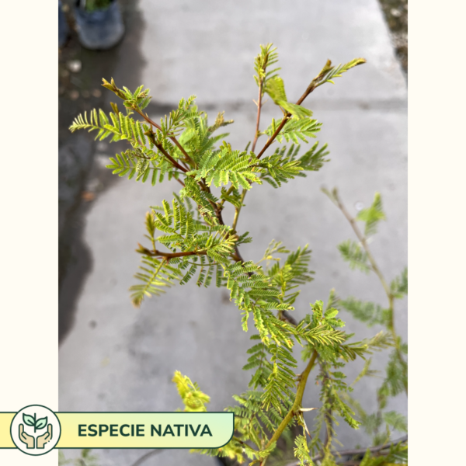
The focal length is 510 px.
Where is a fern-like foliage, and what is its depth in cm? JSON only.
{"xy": [372, 215], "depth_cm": 52.4}
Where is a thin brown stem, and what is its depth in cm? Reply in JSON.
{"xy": [381, 280], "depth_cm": 59.6}
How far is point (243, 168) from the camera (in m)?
0.44
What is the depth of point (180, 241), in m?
0.43
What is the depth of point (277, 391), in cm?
46.1
